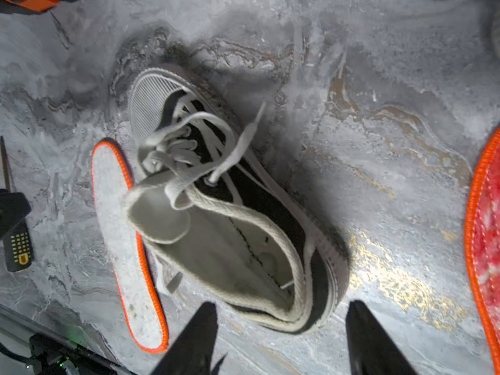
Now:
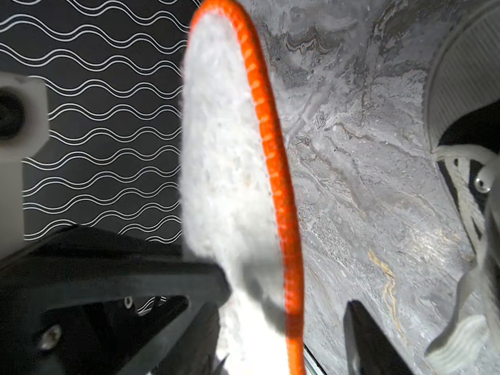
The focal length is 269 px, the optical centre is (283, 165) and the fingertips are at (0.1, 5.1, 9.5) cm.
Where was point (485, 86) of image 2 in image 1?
[150, 118]
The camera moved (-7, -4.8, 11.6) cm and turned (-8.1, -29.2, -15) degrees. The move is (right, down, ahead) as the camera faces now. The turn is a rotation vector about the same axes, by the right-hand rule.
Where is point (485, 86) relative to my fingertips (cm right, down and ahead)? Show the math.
Same point in image 1: (150, 118)
Lens distortion: small
Corrected for the turn = (150, 118) rotated by (8.1, 29.2, 15) degrees = (313, 70)
Disparity in x = 313 - 485 = -172 px
Pixels from centre = 313 - 283 = 30 px
Depth = (focal length · move right - pixels from centre · move ahead) / disparity = (269 · (-7) - 30 · 11.6) / (-172) = (-1883 - 348) / (-172) = -2231 / (-172) = 13.0 cm
Right of the camera ≈ 9.8 cm
Down from the camera ≈ -3.6 cm
From the fingertips = (right, down, depth) - fingertips = (9.8, -3.6, 13.0) - (0.1, 5.1, 9.5) = (9.7, -8.7, 3.5) cm
If I closed now, would that point be between the fingertips? no
